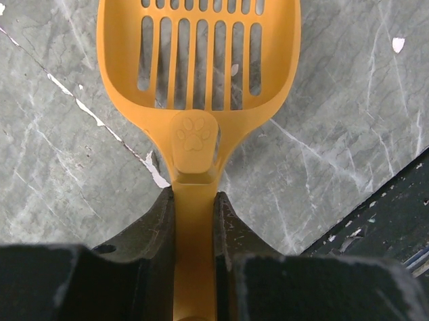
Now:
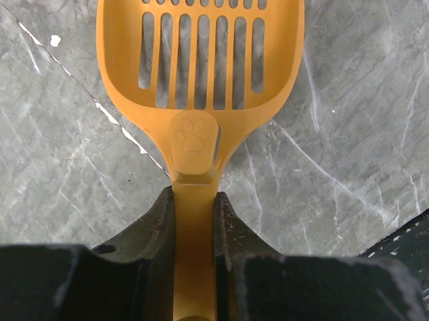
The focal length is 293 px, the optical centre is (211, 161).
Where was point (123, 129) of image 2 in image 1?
[78, 101]
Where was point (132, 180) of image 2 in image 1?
[91, 155]
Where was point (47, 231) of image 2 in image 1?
[4, 217]
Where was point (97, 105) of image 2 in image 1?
[49, 75]
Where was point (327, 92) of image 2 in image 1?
hidden
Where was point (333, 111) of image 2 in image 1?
hidden
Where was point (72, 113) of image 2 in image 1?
[23, 86]
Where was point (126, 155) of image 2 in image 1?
[82, 129]
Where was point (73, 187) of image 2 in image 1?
[29, 166]
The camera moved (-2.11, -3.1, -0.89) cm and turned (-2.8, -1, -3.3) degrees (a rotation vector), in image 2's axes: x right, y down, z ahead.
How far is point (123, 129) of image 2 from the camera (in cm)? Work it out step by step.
Same point in image 1: (78, 101)
Lens distortion: small
With the camera's turn undone = (78, 101) rotated by (2.8, 1, 3.3) degrees = (87, 79)
Disparity in y = 79 - 129 = -50 px
Pixels from centre = 79 - 161 = -82 px
Depth = (focal length × move down - pixels from centre × move ahead) / disparity = (293 × (-3.1) - (-82) × (-0.89)) / (-50) = (-908.3 - 72.98) / (-50) = -981.28 / (-50) = 19.6 cm
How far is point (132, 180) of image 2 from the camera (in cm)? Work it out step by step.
Same point in image 1: (91, 155)
Lens distortion: small
With the camera's turn undone = (91, 155) rotated by (2.8, 1, 3.3) degrees = (98, 134)
Disparity in y = 134 - 180 = -46 px
Pixels from centre = 134 - 161 = -27 px
Depth = (focal length × move down - pixels from centre × move ahead) / disparity = (293 × (-3.1) - (-27) × (-0.89)) / (-46) = (-908.3 - 24.03) / (-46) = -932.33 / (-46) = 20.3 cm
